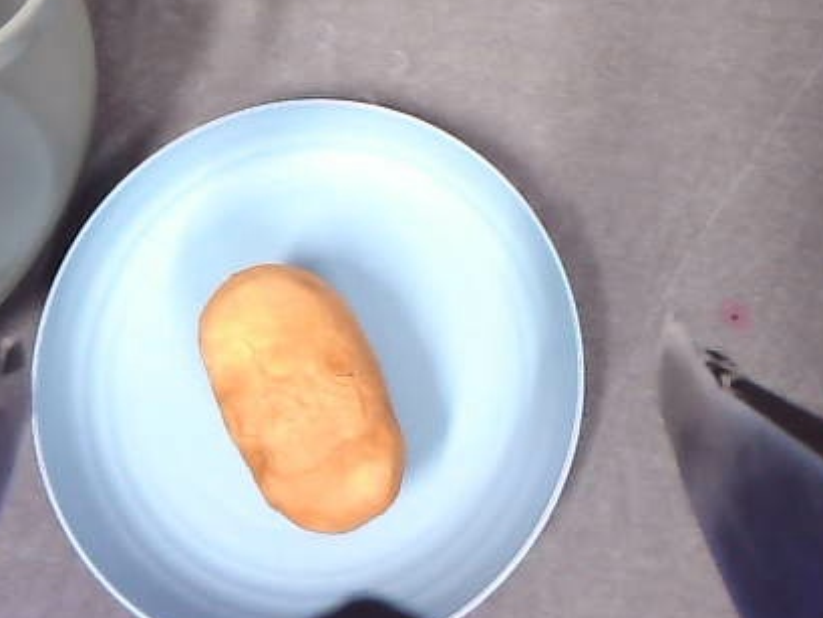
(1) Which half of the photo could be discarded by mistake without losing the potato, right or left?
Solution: right
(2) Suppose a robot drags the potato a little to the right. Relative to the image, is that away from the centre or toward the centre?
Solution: toward the centre
